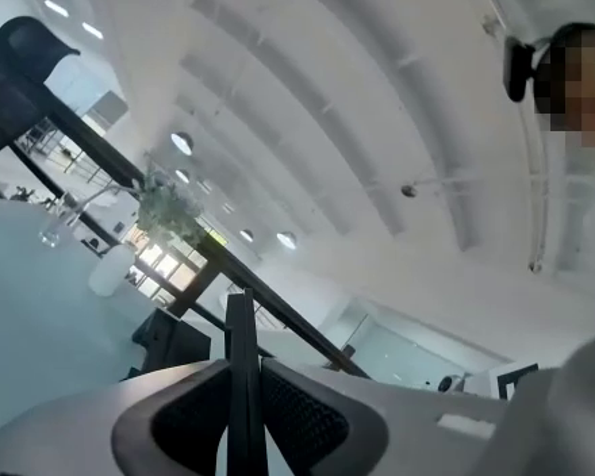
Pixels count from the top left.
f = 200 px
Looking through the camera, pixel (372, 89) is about 243.6 centimeters away.
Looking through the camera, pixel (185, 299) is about 62.1 centimeters away.
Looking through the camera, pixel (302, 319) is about 88.8 centimeters away.
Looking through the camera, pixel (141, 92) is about 304.3 centimeters away.
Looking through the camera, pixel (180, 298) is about 61.1 centimeters away.
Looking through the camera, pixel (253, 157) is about 493.0 centimeters away.
